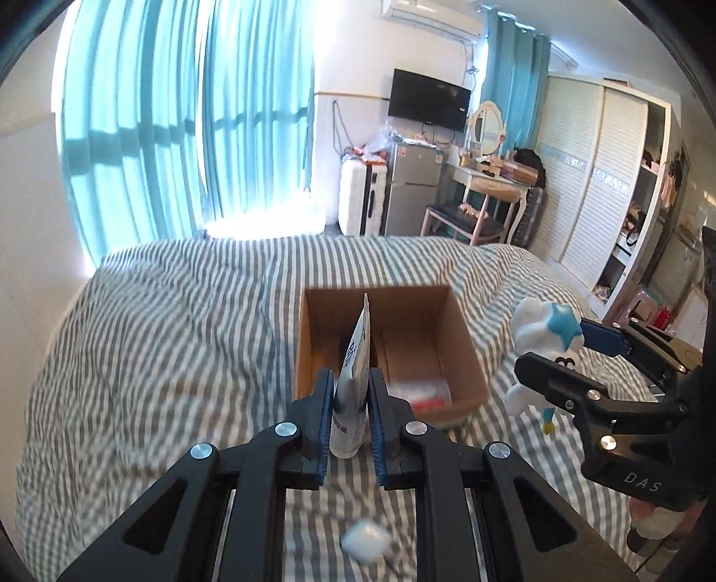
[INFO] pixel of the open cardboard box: <461, 331>
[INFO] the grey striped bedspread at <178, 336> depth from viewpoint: 14.3 inches
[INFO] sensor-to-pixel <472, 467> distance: 2.4 inches
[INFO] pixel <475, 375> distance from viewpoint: 12.0 inches
